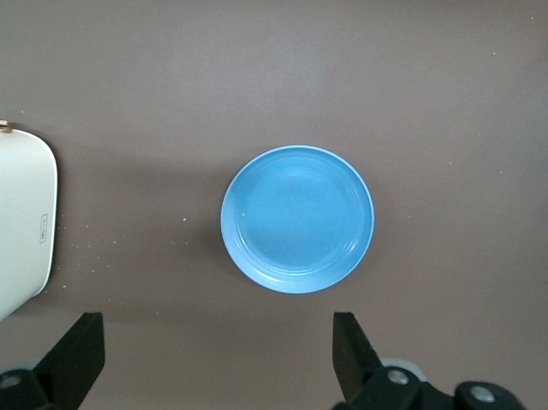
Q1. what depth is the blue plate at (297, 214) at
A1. 52.4 cm.

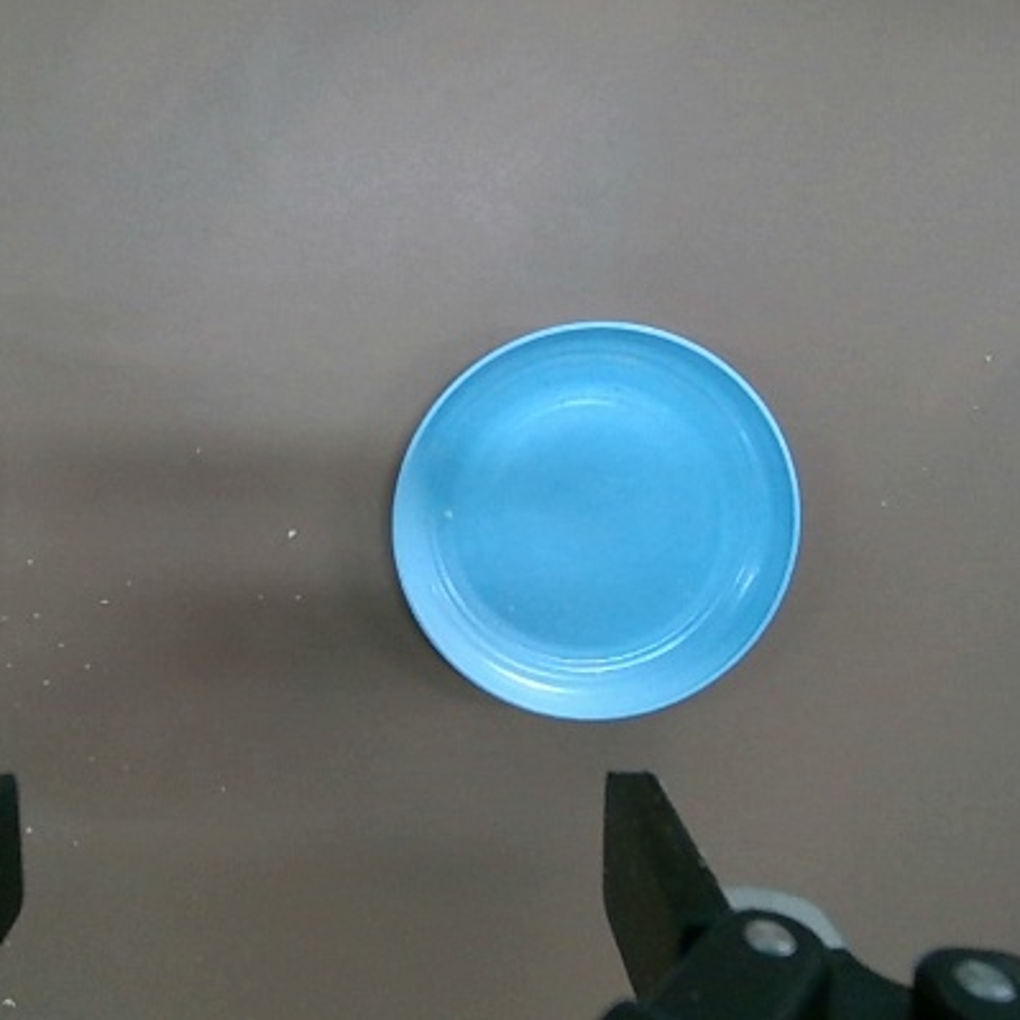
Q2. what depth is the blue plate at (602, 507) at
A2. 50.2 cm.

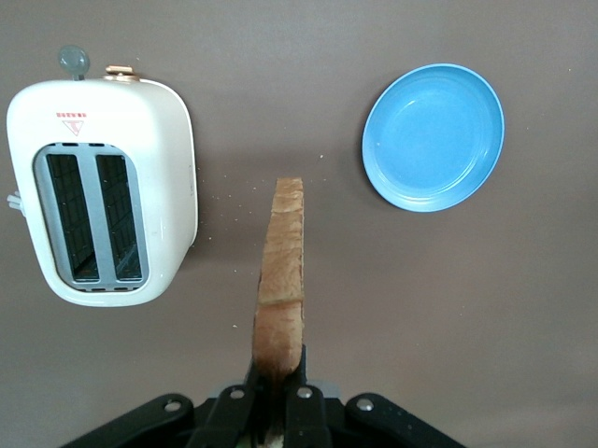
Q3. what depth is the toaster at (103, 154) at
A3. 32.2 cm.

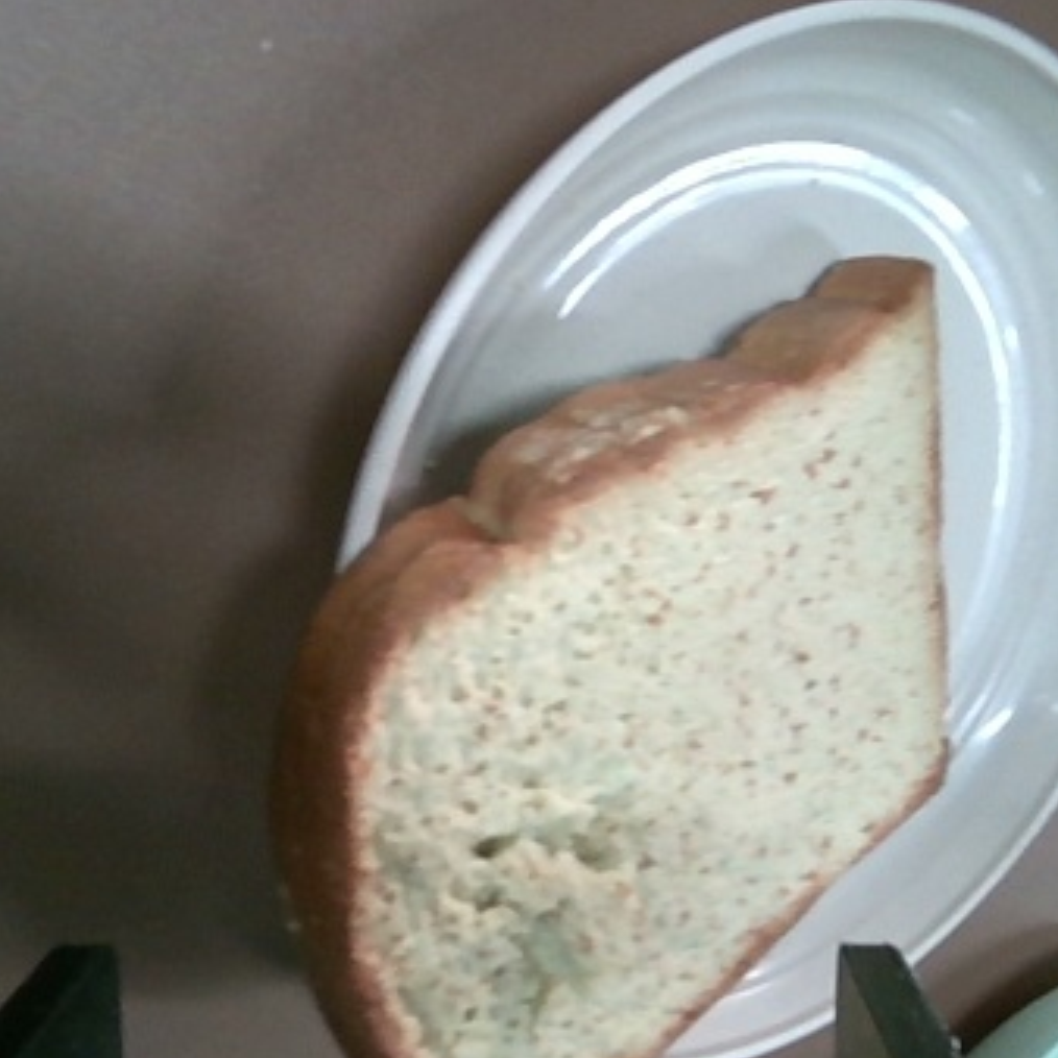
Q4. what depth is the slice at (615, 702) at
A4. 18.2 cm.

